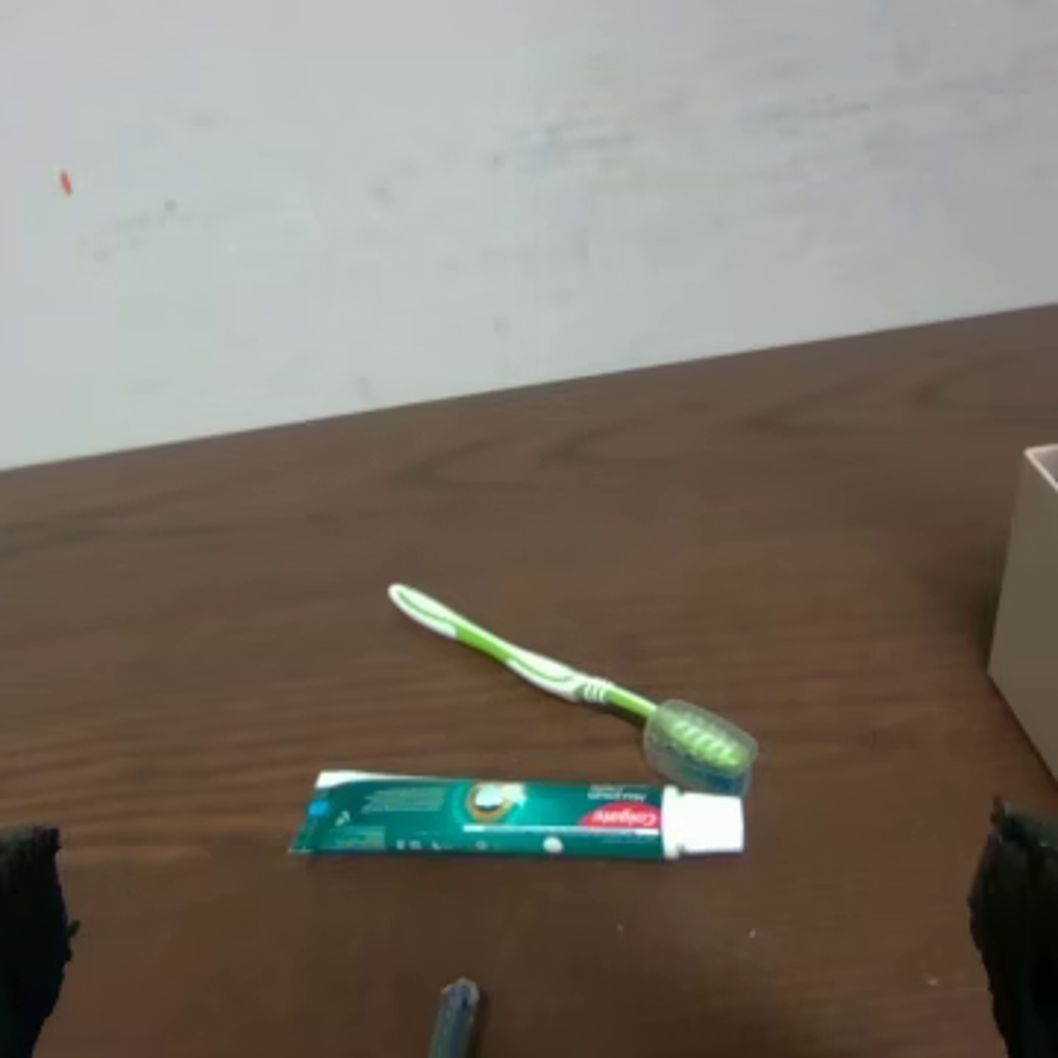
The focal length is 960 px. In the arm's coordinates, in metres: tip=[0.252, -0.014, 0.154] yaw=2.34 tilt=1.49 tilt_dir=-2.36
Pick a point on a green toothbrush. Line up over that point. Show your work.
Green toothbrush: pixel (700, 750)
Where the gripper would land: below the image
Error right in the image ≈ 0.048 m
Error up in the image ≈ 0.162 m
Image right, in the arm's axes = (cos(yaw), sin(yaw)) = (cos(2.34), sin(2.34)) = (-0.696, 0.718)
Image up, in the arm's axes = (-sin(yaw), cos(yaw)) = (-0.718, -0.696)
Move = error right × image right + error up × image up = 0.048 × (-0.696, 0.718) + 0.162 × (-0.718, -0.696) = (-0.150, -0.078) m
New position = tip + move = (0.252, -0.014) + (-0.150, -0.078) = (0.102, -0.092) m
Length of the move = √((-0.150)² + (-0.078)²) = 0.169 m
Lined up already (within 0.02 m)? 0.169 ≥ 0.02, so no
